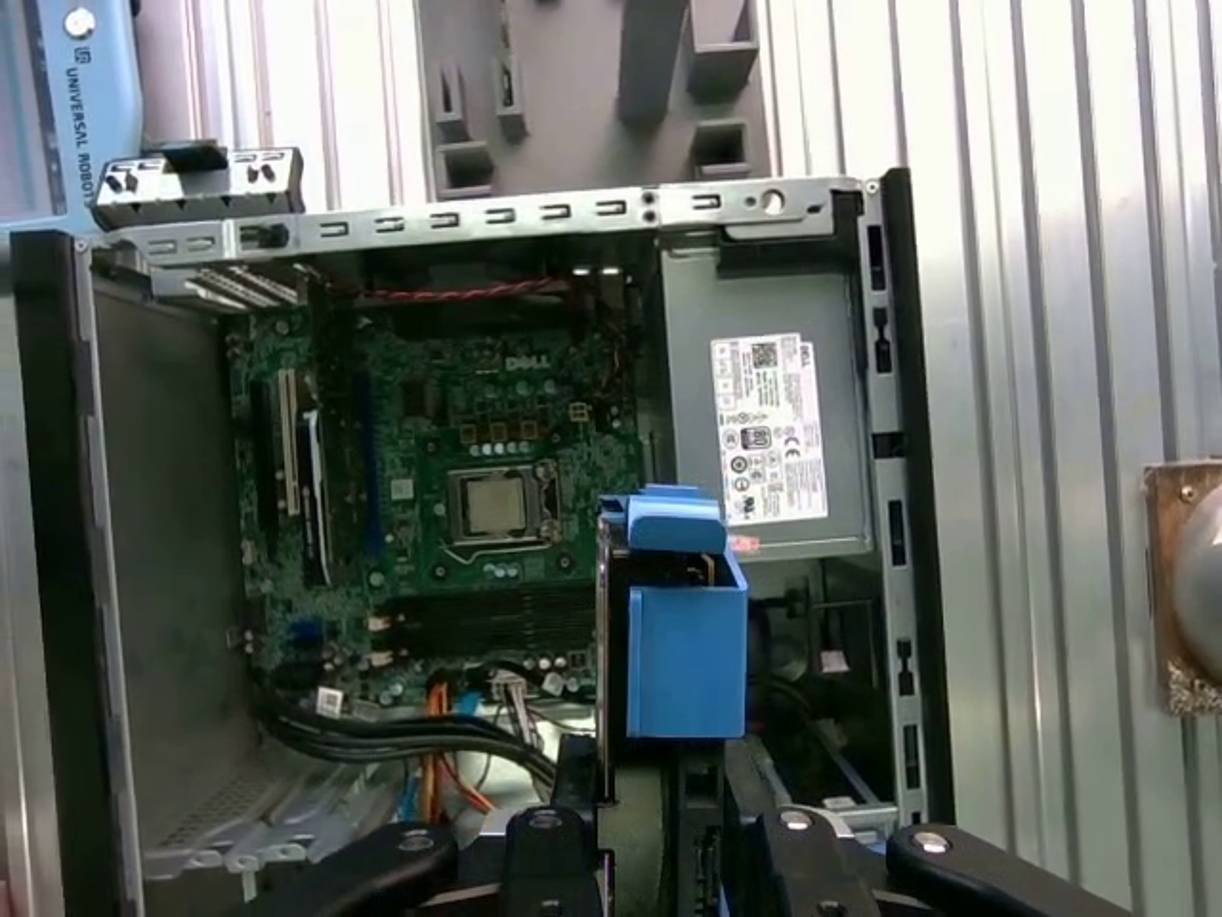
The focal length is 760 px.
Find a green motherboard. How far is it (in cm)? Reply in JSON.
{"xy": [426, 476], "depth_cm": 45.3}
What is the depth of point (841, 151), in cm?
47.3
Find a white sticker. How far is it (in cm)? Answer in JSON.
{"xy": [766, 381], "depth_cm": 31.4}
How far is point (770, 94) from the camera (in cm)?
47.5
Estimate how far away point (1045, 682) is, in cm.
47.7
